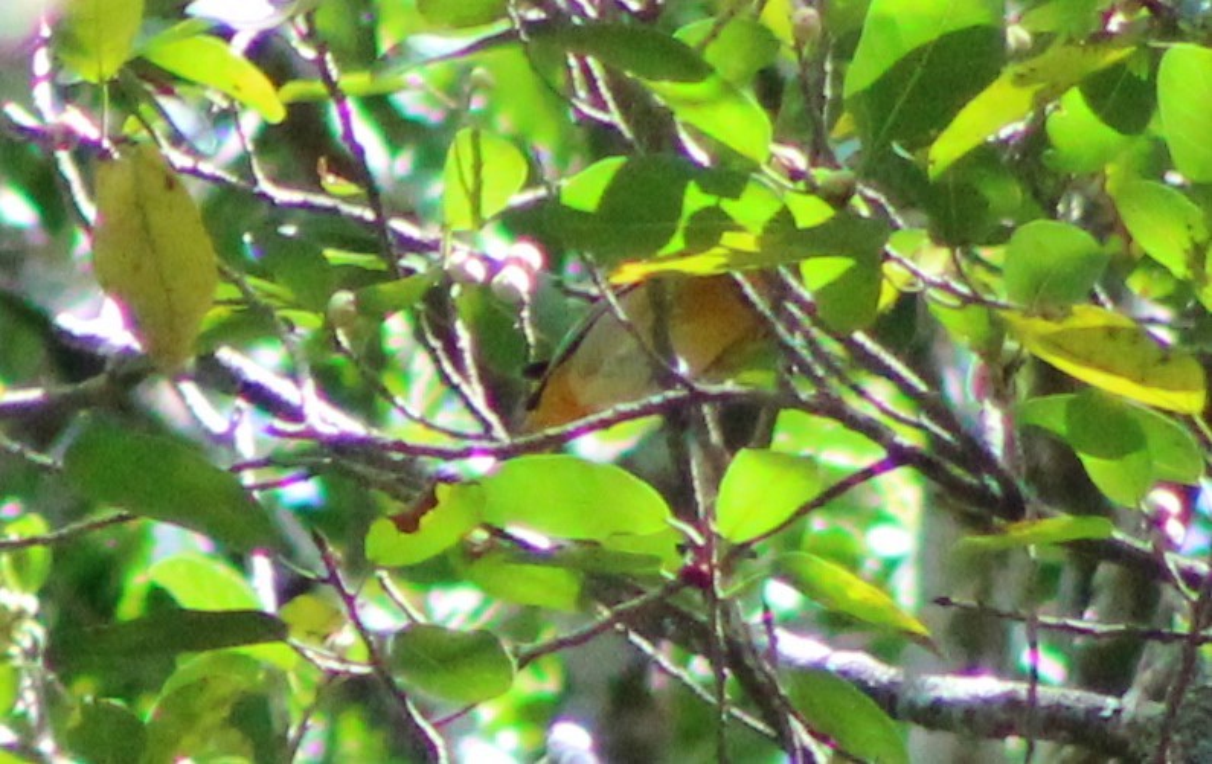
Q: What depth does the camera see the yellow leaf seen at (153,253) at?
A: 71 cm
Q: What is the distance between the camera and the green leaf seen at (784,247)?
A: 68 cm
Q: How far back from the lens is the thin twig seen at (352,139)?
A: 80 cm
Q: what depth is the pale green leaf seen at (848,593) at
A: 73 cm
